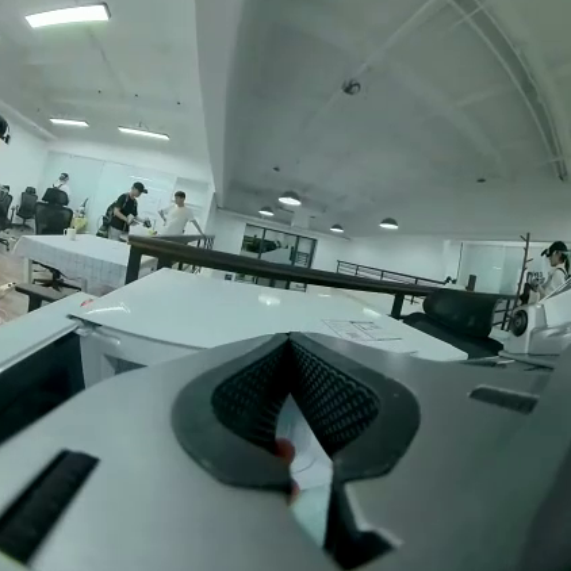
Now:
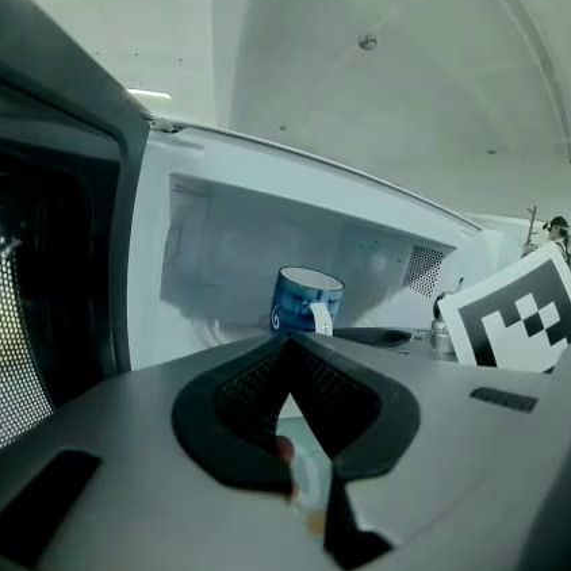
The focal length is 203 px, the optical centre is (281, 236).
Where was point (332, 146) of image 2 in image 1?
[324, 185]
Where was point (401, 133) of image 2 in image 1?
[389, 169]
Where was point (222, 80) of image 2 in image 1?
[213, 130]
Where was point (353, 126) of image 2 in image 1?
[343, 165]
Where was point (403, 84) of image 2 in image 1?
[389, 123]
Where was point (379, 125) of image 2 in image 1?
[368, 163]
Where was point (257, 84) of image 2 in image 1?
[250, 128]
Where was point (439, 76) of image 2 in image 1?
[422, 113]
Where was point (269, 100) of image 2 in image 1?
[262, 143]
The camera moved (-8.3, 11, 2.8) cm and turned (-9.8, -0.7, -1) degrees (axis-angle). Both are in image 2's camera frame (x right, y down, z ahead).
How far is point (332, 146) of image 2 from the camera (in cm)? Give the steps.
Match in image 1: (324, 185)
Lens distortion: small
Without the rotation = (324, 185) rotated by (9.8, 0.7, 1) degrees = (331, 147)
Disparity in x = 331 - 332 = -1 px, too small to triangulate
Estimated depth ≈ 528.9 cm
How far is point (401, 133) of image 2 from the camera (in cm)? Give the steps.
Match in image 1: (389, 169)
Lens distortion: too large to triangulate
Estimated depth ≈ 395.0 cm
